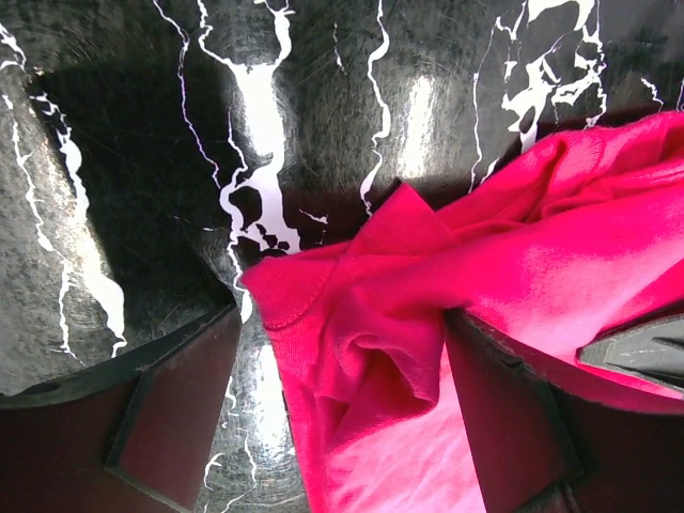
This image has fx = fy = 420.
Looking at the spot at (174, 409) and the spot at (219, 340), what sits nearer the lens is the spot at (174, 409).
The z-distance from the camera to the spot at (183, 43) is 10.3cm.
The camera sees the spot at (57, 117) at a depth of 10.2cm.
